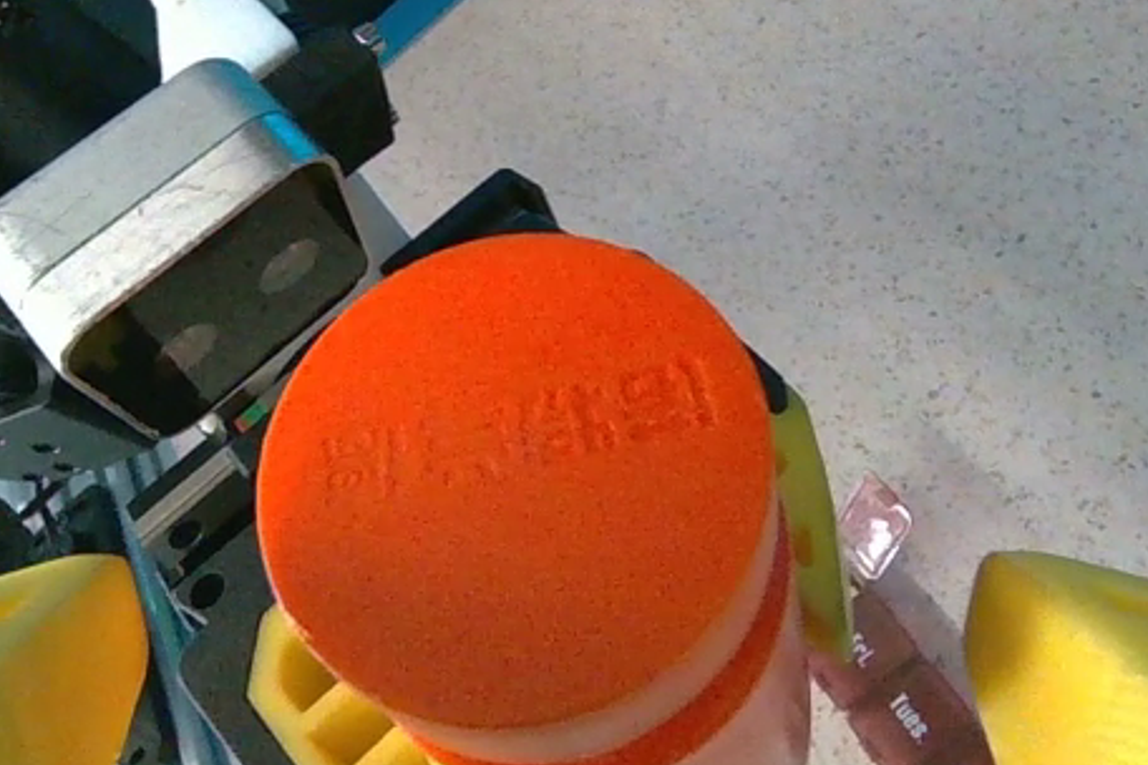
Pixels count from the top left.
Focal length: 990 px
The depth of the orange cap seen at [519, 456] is 8.1 cm.
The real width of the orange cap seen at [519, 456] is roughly 4.5 cm.
